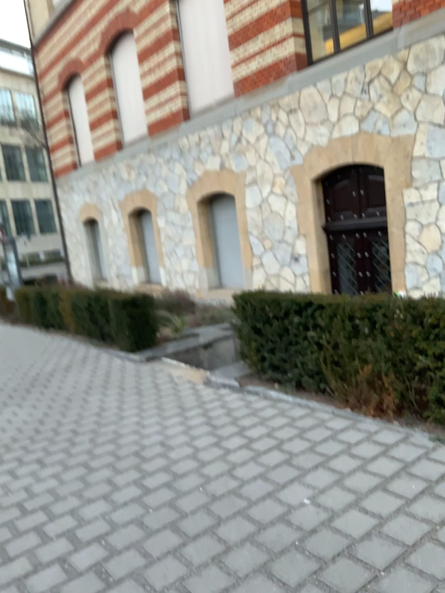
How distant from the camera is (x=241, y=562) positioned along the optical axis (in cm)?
205

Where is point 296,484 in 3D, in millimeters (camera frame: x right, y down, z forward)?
(399, 1030, 2637)

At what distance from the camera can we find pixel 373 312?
345 cm

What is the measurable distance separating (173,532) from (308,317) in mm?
2028

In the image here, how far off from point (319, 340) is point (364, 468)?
52.6 inches

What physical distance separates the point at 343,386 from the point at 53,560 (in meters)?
2.27

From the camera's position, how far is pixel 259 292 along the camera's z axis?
4.48m

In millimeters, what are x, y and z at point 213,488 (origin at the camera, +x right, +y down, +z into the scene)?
(-46, 1104, 2760)

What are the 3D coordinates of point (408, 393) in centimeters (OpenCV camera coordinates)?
(123, 69, 329)

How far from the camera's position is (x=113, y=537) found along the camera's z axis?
249 cm

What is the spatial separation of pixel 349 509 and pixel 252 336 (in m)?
2.32

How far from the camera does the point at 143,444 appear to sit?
3.51 meters

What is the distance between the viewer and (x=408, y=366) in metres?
3.28

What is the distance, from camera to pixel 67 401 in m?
4.54

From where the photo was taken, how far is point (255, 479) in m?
2.77

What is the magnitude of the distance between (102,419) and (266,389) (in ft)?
4.66

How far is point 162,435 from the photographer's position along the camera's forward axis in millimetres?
3600
